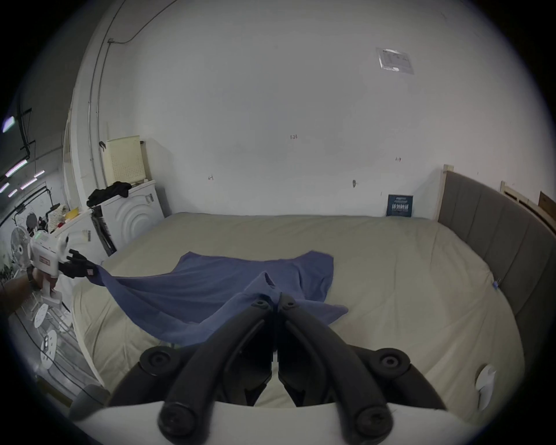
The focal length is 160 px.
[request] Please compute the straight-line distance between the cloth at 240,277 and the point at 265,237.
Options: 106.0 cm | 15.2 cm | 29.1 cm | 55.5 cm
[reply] 29.1 cm
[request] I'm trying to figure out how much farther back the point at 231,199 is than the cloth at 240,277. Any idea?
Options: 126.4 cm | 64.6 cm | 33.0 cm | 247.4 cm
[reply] 64.6 cm
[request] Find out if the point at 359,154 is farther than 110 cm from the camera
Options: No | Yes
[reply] No
